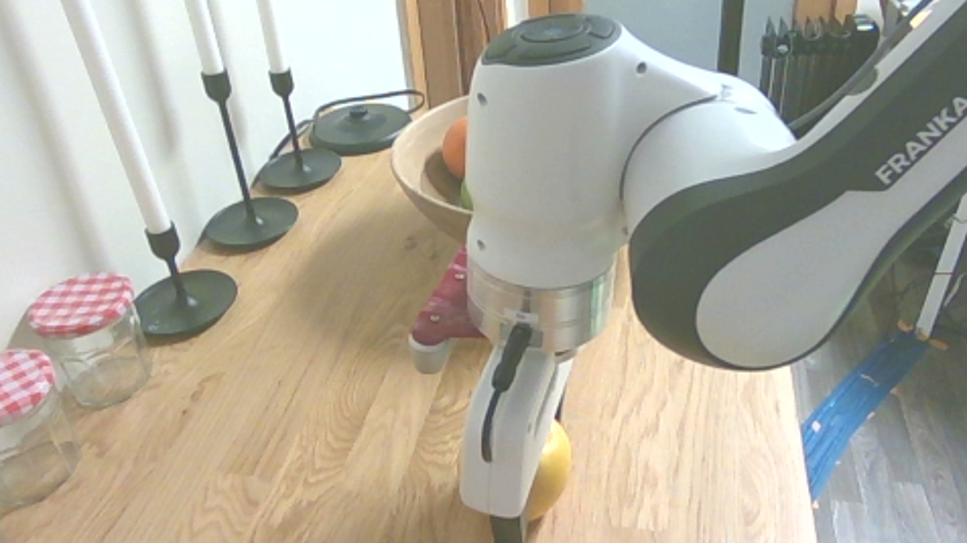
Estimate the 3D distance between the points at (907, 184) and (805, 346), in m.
0.078
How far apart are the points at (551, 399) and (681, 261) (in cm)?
18.3
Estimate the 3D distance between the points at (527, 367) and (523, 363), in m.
0.004
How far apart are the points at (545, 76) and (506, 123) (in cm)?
3.0
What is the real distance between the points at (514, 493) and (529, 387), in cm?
5.6
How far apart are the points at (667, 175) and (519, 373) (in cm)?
14.5
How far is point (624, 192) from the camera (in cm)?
41.6
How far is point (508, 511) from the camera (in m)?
0.433
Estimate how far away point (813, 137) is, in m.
0.326
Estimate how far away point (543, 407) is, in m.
0.464
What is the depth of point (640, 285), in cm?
35.2
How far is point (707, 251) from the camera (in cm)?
32.4
